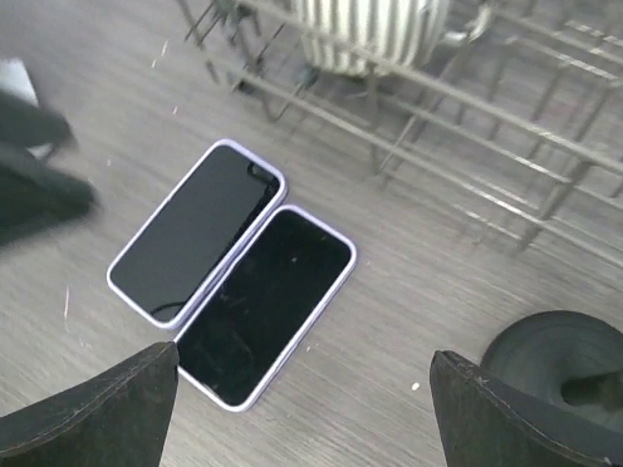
Of two statements, 'the dish rack at (x=558, y=112) is left of the centre' and 'the dish rack at (x=558, y=112) is right of the centre', which is false, the first or the second?
the first
Suppose another picture is butted against this photo's left edge. Is the dish rack at (x=558, y=112) nearer that shared border than the opposite edge?
no
